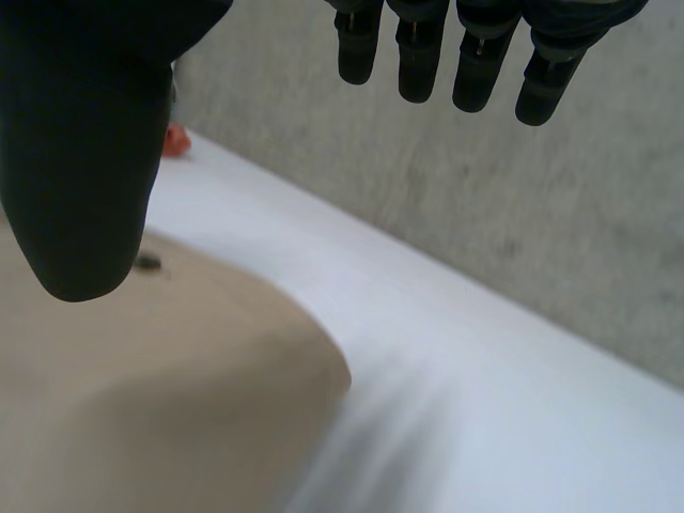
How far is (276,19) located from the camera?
0.777 m

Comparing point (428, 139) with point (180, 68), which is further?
point (180, 68)

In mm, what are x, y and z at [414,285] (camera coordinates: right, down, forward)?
(98, 43, 548)

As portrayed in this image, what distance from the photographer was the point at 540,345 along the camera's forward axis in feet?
1.719

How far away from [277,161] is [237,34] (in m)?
0.265

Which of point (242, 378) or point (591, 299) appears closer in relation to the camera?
point (242, 378)

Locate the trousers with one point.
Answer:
(151, 397)

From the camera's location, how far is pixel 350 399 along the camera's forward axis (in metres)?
0.303

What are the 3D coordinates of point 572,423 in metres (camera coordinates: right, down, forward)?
(0.212, 0.155, 0.378)

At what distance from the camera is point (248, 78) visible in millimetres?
830

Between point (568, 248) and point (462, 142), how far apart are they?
0.219m

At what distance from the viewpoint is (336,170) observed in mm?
765

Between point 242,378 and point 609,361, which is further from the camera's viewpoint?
point 609,361

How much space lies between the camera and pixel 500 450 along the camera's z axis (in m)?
0.309

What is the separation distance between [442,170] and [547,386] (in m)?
0.364

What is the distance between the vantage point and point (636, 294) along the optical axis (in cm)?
56.5

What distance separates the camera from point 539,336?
55.1 centimetres

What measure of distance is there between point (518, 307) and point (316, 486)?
1.636ft
